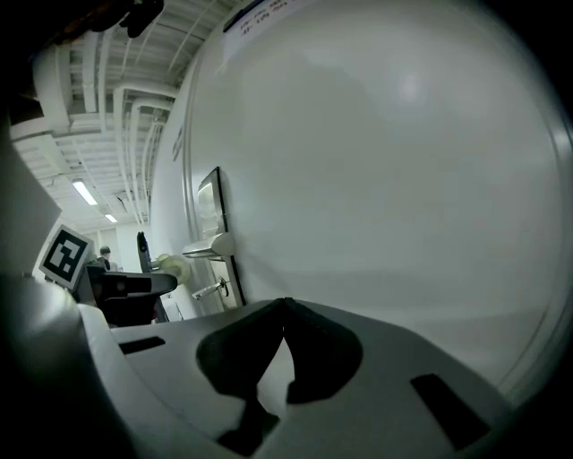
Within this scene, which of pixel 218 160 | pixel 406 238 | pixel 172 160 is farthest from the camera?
pixel 172 160

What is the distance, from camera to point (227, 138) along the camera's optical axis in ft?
0.58

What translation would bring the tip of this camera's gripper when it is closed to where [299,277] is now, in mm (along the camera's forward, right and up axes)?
(32, 21, 4)

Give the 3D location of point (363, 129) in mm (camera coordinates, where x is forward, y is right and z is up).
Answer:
(83, 60, 80)

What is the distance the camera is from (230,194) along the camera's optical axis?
0.621ft

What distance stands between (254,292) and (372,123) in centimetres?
23.8

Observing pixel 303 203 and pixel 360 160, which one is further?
pixel 303 203

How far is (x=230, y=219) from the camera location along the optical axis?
0.20 metres

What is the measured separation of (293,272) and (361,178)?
0.11m

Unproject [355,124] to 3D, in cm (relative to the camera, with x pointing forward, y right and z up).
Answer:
(8.5, 5.6, 8.6)

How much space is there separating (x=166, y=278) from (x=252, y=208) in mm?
164

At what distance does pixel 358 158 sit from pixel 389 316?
13.7 centimetres

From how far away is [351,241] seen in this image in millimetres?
104

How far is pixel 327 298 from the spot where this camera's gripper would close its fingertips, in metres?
0.05

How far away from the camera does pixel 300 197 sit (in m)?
0.12

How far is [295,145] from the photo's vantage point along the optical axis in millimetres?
119

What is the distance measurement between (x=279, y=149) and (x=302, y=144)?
27mm

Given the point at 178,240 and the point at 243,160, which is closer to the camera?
the point at 243,160

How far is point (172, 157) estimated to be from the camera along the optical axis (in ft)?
1.66

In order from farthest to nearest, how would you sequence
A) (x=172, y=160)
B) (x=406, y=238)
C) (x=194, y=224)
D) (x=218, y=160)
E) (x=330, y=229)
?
(x=172, y=160)
(x=194, y=224)
(x=218, y=160)
(x=330, y=229)
(x=406, y=238)

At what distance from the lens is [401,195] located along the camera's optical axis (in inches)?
3.06

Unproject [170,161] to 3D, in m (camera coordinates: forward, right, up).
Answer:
(0.546, -0.620, 0.371)

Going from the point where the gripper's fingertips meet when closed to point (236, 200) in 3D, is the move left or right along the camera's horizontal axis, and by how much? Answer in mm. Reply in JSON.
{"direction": "left", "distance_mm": 63}

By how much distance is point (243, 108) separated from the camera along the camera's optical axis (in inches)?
6.01

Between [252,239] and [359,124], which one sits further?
[252,239]

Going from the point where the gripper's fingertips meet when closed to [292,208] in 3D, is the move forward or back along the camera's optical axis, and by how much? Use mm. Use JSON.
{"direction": "forward", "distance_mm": 25}

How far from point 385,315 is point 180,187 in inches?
25.05
